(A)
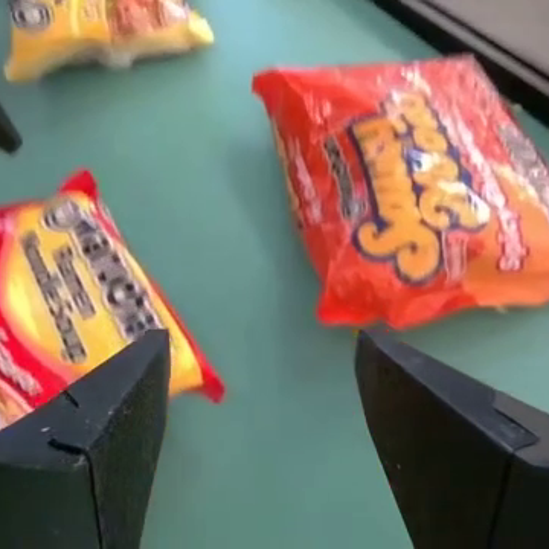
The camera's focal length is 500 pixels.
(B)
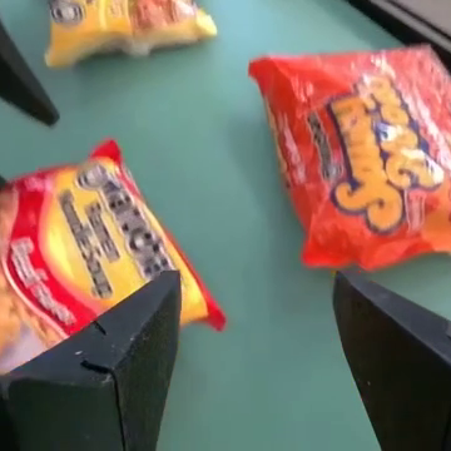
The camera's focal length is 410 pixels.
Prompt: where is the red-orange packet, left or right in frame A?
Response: right

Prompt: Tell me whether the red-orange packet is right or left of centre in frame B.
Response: right

